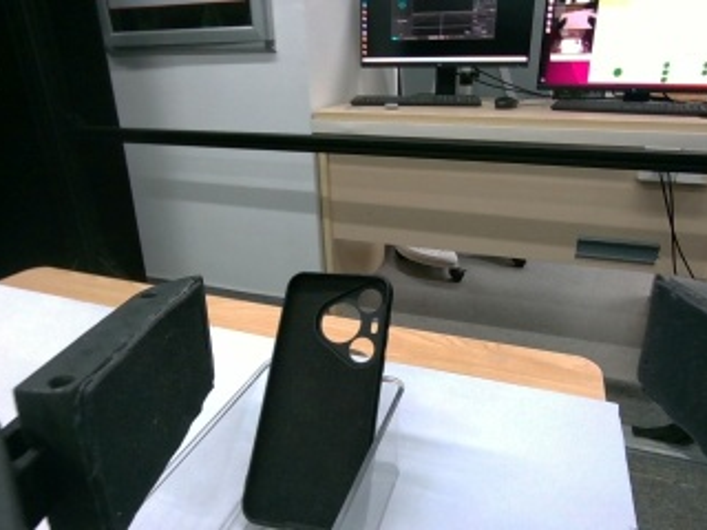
Which is closer to the camera if you compare the point at column 56, row 129 and the point at column 325, row 491?
(A) the point at column 325, row 491 (B) the point at column 56, row 129
=> A
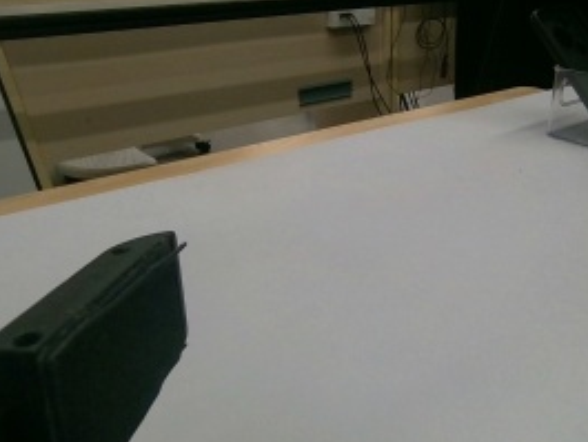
Which is closer to the camera if you compare the point at column 76, row 138 and the point at column 163, row 209?
(A) the point at column 76, row 138 (B) the point at column 163, row 209
=> B
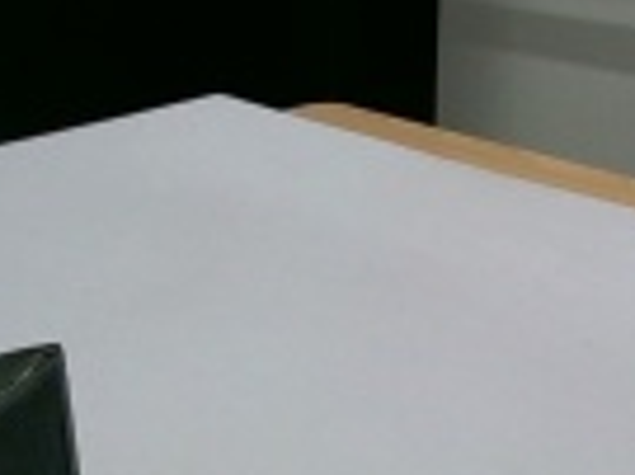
Which is closer to the camera if you compare the point at column 326, row 77 and the point at column 246, row 190?
(A) the point at column 326, row 77 (B) the point at column 246, row 190
=> B
